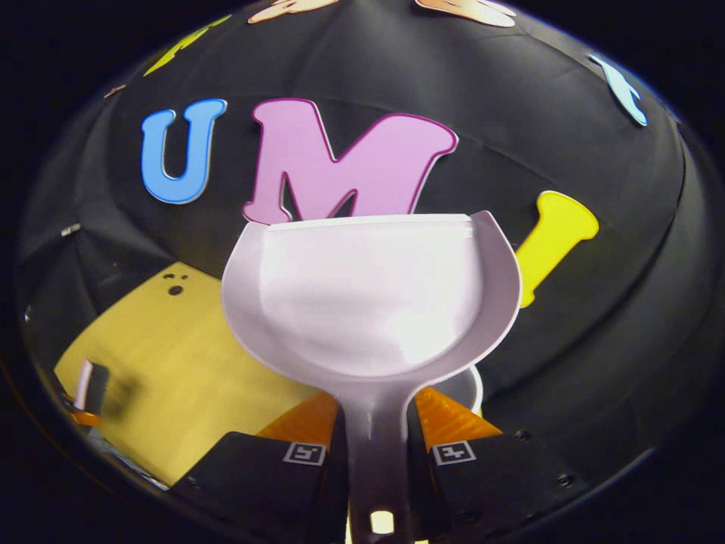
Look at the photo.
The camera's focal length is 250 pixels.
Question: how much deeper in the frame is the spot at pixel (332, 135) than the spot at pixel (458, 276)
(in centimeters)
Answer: 7.7

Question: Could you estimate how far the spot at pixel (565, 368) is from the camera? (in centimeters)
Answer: 36.9

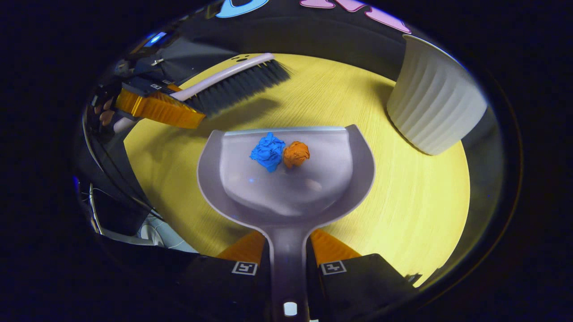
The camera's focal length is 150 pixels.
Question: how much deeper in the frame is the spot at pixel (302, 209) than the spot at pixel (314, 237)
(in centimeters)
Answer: 4.2

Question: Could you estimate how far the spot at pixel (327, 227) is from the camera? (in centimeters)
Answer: 14.0

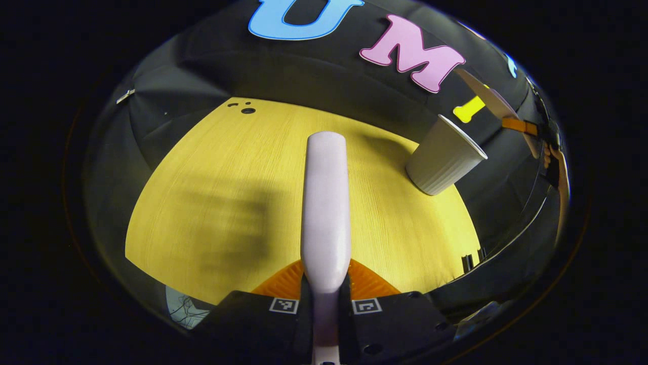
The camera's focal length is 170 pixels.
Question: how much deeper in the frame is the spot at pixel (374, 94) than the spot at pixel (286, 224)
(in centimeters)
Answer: 18.6

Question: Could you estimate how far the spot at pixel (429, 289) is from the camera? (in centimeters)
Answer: 22.9

